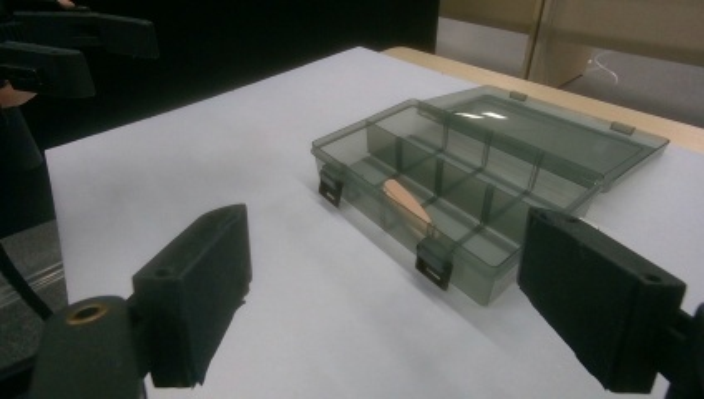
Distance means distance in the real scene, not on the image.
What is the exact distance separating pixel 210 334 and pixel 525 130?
38.4 centimetres

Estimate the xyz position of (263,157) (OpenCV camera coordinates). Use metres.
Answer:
(-0.096, -0.046, 0.396)

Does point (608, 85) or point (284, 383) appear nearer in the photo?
point (284, 383)

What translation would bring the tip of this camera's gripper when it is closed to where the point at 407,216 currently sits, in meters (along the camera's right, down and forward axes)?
(0.030, 0.005, 0.136)

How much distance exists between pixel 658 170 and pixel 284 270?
1.122 ft

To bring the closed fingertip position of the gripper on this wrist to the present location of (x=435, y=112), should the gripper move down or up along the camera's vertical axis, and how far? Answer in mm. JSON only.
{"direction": "up", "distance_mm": 94}

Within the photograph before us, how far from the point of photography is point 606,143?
343mm

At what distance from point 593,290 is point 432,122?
32.5cm

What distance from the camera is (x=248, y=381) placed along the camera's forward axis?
0.207 metres

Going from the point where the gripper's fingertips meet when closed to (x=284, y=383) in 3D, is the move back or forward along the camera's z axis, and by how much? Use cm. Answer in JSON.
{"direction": "forward", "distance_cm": 9.2}

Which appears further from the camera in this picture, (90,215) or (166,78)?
(166,78)

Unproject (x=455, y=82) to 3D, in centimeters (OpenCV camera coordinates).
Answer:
(14.6, -16.3, 50.2)

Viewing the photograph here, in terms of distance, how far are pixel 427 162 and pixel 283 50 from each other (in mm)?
908

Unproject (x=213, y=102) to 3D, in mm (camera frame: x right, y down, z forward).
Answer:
(-200, -141, 523)

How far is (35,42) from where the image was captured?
24.0 centimetres

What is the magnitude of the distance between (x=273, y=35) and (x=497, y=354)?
3.405ft

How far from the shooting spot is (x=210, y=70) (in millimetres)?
962

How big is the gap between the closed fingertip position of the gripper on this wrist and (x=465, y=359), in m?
0.139

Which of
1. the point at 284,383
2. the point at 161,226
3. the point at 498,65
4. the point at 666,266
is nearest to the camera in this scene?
the point at 284,383

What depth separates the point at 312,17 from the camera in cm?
108.3

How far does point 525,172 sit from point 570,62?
1.910 metres

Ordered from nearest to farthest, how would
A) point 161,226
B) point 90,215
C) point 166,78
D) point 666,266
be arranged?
1. point 666,266
2. point 161,226
3. point 90,215
4. point 166,78

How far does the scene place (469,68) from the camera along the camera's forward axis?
588mm

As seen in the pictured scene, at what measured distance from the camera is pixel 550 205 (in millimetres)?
295

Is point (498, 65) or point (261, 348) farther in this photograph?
point (498, 65)

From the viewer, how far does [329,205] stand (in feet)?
1.059

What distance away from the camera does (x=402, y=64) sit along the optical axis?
1.879ft
